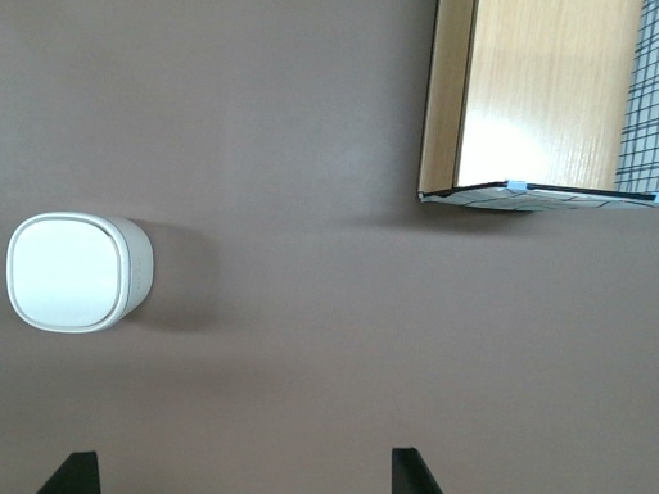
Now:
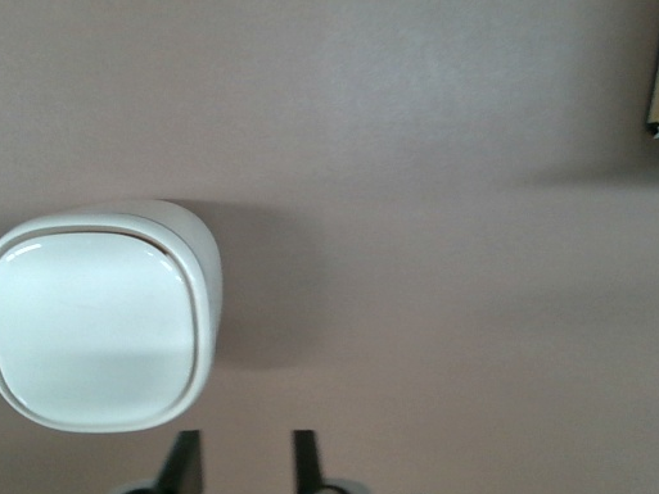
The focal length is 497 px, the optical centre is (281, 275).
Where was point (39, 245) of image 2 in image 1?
[43, 225]
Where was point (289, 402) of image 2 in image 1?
[193, 357]
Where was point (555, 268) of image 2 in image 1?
[367, 280]
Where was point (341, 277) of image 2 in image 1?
[229, 275]
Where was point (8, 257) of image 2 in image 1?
[27, 230]
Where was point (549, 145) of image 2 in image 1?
[359, 202]
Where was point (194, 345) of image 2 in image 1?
[118, 286]
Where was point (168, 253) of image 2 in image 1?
[110, 235]
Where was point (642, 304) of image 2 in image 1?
[427, 308]
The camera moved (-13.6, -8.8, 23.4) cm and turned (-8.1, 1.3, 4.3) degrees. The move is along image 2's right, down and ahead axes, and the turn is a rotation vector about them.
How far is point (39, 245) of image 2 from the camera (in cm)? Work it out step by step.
Same point in image 1: (43, 225)
Lens distortion: small
With the camera's turn undone = (43, 225) rotated by (8.1, -1.3, -4.3) degrees = (18, 171)
Disparity in y = 171 - 245 = -74 px
Pixels from centre = 171 - 275 = -104 px
Depth = (focal length · move down - pixels from centre · move ahead) / disparity = (497 · (-8.8) - (-104) · 23.4) / (-74) = (-4373.6 - (-2433.6)) / (-74) = -1940 / (-74) = 26.2 cm
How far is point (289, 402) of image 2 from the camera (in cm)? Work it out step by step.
Same point in image 1: (193, 357)
Lens distortion: small
With the camera's turn undone = (193, 357) rotated by (8.1, -1.3, -4.3) degrees = (186, 293)
Disparity in y = 293 - 402 = -109 px
Pixels from centre = 293 - 275 = 18 px
Depth = (focal length · move down - pixels from centre · move ahead) / disparity = (497 · (-8.8) - 18 · 23.4) / (-109) = (-4373.6 - 421.2) / (-109) = -4794.8 / (-109) = 44.0 cm
